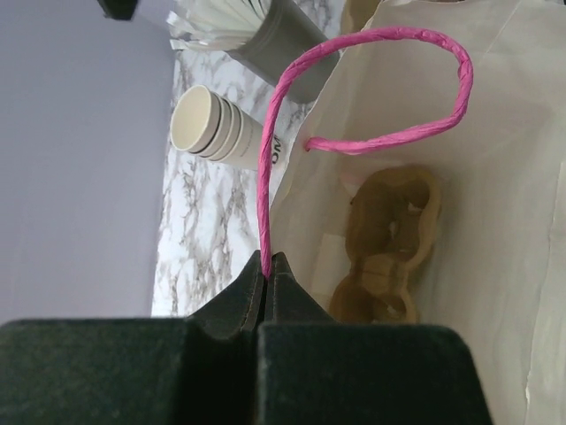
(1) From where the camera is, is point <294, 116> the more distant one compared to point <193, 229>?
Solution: Nope
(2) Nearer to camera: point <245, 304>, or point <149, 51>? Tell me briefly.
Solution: The closer one is point <245, 304>.
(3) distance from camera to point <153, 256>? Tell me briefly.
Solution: It's about 73.5cm away.
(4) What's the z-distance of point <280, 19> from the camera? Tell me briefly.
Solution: The depth is 42.1cm.
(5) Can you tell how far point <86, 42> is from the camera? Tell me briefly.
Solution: Depth: 67.0cm.
